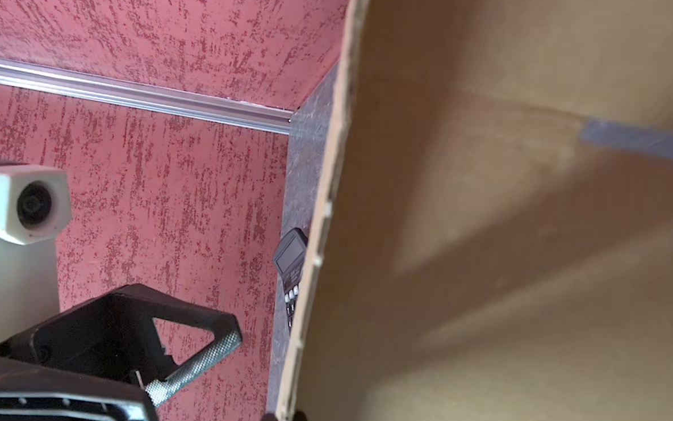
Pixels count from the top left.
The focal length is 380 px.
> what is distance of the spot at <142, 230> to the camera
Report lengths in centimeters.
approximately 66.9 cm
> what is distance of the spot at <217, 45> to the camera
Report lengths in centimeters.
approximately 53.4 cm
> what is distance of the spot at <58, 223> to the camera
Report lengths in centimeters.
approximately 17.2 cm
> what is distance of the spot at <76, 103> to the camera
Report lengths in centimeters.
approximately 64.5 cm
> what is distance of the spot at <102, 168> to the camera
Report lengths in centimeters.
approximately 65.2 cm
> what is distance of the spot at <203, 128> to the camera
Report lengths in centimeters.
approximately 73.1 cm
